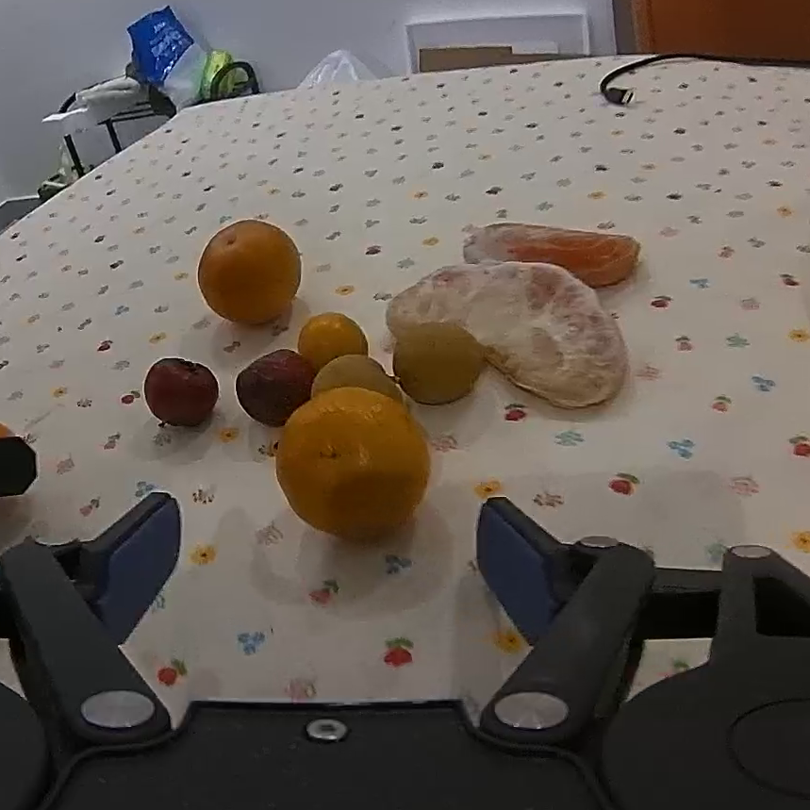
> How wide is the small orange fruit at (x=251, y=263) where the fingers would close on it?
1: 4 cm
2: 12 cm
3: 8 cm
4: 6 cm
1
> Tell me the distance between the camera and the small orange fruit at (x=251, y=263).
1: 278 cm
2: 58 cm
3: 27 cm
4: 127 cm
3
